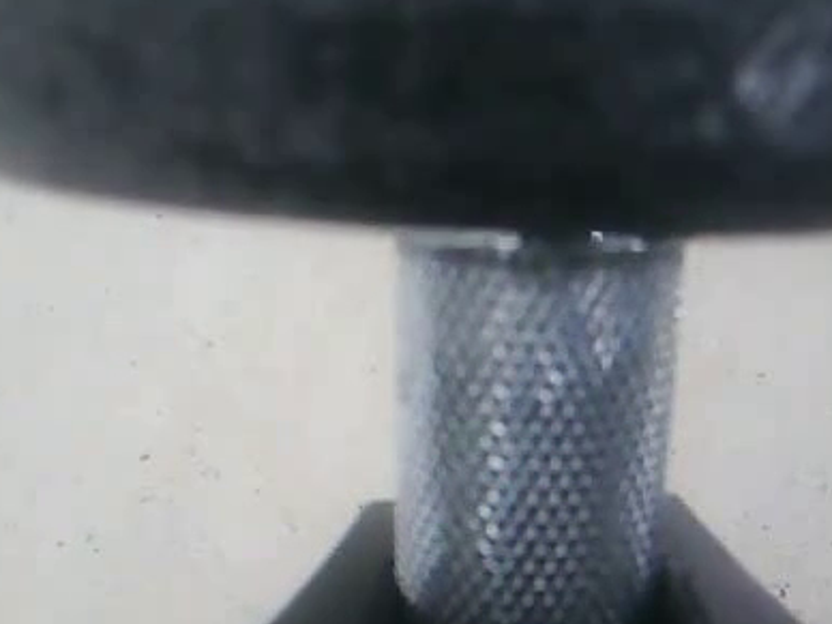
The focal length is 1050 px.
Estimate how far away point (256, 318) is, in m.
0.259
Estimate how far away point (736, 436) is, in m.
0.224
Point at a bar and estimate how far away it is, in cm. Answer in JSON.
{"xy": [535, 464], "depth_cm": 9.1}
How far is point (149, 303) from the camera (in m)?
0.267
